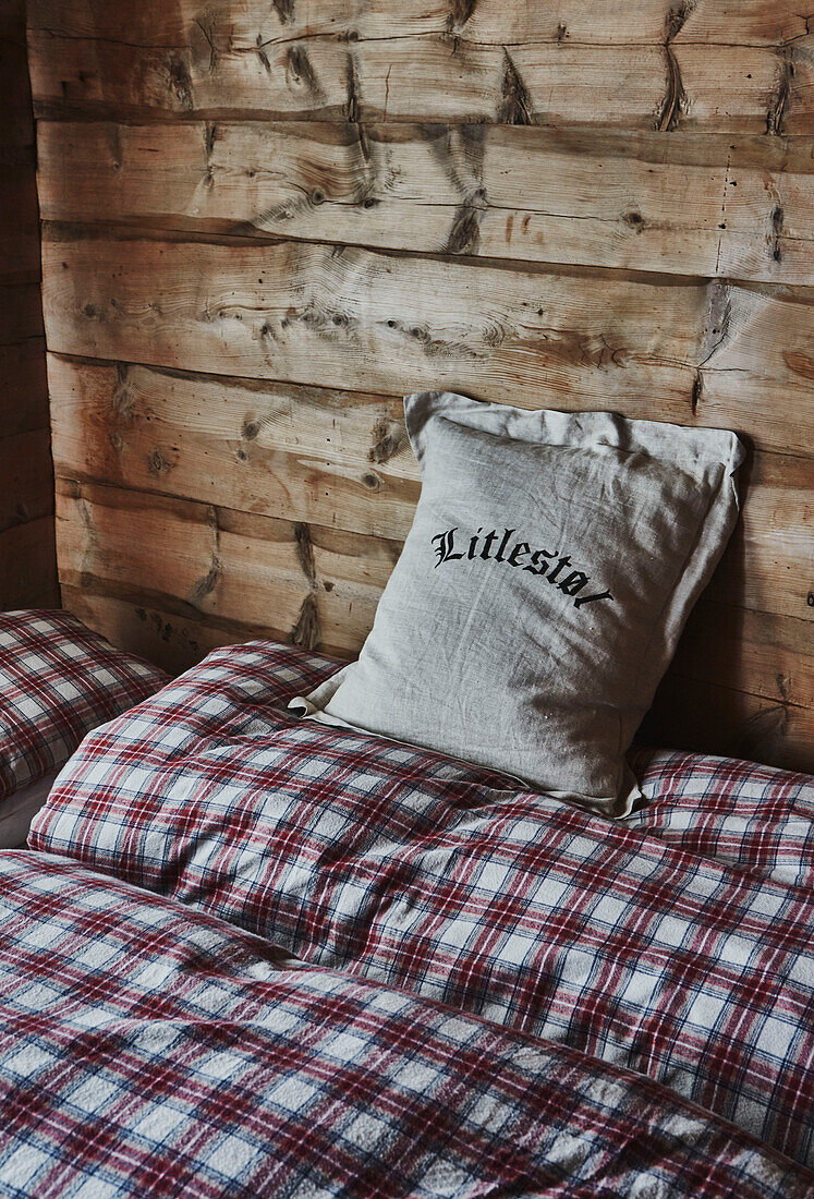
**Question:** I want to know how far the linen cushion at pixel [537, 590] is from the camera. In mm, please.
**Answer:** approximately 2102 mm

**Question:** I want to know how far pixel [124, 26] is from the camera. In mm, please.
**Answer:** approximately 2474 mm

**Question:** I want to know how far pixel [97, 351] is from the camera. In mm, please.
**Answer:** approximately 2683 mm

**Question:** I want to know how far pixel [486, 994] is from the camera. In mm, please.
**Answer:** approximately 1780 mm

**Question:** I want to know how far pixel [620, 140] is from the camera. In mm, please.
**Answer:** approximately 2128 mm

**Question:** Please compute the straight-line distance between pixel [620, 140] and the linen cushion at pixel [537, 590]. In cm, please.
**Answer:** approximately 61.2 cm

